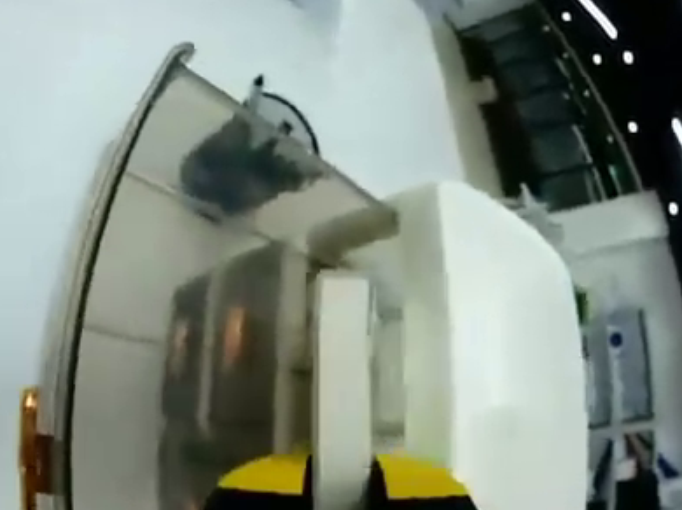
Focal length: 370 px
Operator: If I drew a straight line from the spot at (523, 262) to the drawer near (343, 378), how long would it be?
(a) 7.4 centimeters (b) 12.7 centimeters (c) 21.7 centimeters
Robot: b
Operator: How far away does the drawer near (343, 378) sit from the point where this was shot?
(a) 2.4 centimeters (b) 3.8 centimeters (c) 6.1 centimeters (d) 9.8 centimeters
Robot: d
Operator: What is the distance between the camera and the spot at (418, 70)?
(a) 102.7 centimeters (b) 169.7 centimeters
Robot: a
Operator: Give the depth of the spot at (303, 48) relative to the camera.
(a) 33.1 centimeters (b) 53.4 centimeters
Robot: b
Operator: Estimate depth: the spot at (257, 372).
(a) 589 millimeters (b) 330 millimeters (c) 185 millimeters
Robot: c
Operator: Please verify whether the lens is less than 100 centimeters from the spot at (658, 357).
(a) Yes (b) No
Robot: b
